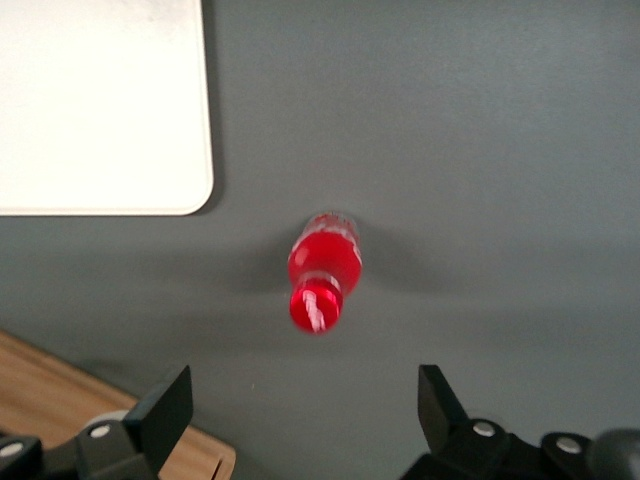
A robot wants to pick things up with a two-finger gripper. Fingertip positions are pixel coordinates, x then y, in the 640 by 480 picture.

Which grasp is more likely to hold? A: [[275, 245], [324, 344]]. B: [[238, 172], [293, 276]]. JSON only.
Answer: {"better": "A", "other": "finger_hits_object"}

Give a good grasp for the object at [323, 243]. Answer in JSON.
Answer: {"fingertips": [[276, 272], [362, 284]]}

